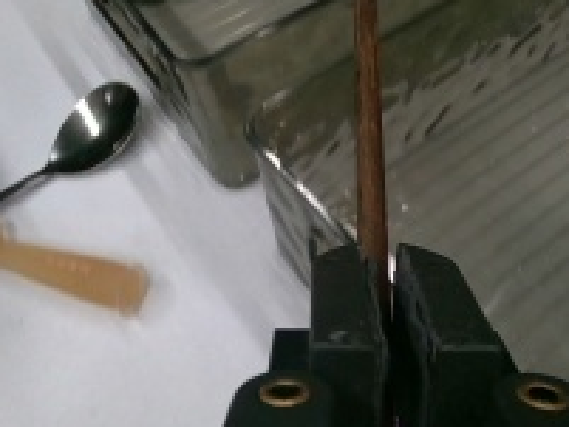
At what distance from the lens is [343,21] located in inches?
8.79

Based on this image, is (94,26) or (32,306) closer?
(32,306)

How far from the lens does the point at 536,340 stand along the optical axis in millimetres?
220

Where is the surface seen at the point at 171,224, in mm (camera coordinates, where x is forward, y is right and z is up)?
(266, -48, -5)

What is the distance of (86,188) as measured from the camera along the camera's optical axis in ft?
0.922

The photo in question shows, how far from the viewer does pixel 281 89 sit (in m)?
0.232

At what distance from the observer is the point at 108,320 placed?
24.5 cm

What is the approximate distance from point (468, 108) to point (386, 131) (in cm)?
4.4

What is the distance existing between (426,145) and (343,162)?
0.051 meters

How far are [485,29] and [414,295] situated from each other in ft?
0.677

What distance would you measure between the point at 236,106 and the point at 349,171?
54 millimetres

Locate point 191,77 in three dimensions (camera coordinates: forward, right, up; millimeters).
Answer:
(209, -31, 45)

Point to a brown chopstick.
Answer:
(363,80)

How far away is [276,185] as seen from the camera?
0.194 metres

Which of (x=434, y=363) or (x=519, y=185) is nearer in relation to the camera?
(x=434, y=363)

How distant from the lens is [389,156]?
268 mm

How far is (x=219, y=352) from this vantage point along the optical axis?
0.233m

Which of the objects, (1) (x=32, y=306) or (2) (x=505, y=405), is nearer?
(2) (x=505, y=405)
